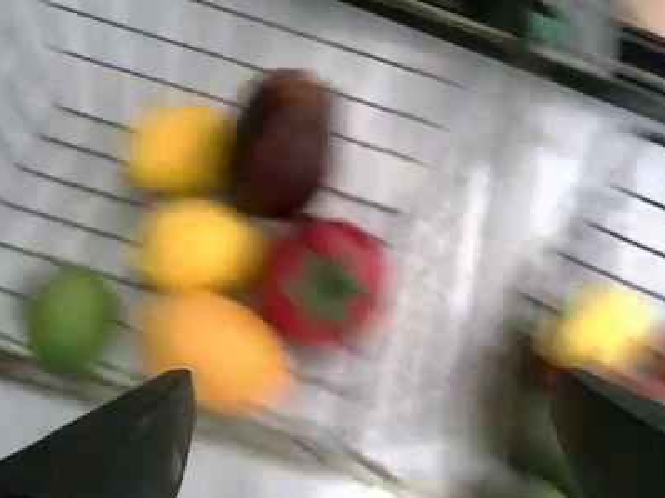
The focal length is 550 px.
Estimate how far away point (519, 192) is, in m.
0.373
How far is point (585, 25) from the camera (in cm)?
40.5
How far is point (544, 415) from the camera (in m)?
0.275
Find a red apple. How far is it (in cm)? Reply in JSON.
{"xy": [325, 285], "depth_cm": 26.1}
